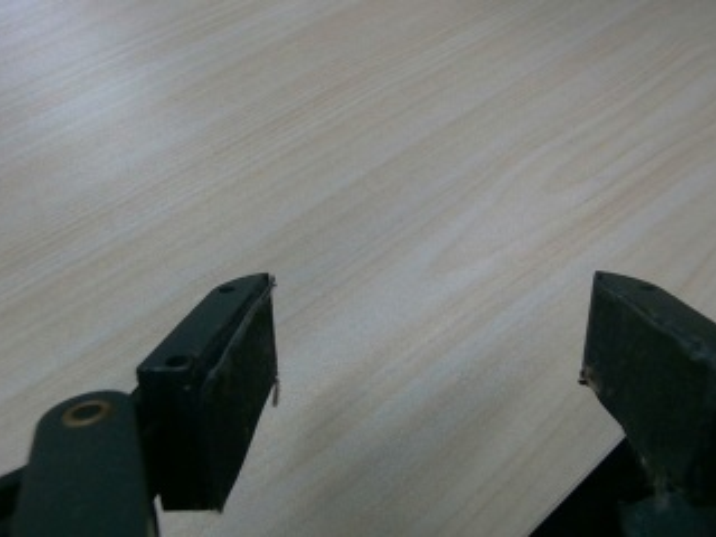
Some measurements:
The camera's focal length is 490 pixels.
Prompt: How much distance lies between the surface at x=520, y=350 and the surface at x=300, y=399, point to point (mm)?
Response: 62 millimeters

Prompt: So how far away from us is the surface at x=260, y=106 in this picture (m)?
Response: 0.185 meters

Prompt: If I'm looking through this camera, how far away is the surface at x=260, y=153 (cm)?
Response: 17.4 centimeters

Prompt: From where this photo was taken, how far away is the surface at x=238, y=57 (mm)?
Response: 201 millimeters

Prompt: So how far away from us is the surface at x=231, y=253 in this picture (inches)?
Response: 6.1 inches

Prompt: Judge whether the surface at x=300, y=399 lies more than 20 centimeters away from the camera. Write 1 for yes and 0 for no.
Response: 0

